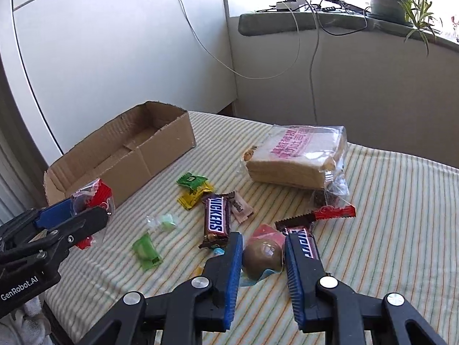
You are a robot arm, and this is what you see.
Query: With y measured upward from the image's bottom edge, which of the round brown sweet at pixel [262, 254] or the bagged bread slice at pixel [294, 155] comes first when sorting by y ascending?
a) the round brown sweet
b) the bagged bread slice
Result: a) the round brown sweet
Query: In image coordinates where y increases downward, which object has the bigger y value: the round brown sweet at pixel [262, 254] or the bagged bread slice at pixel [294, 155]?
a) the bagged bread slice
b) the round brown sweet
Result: b) the round brown sweet
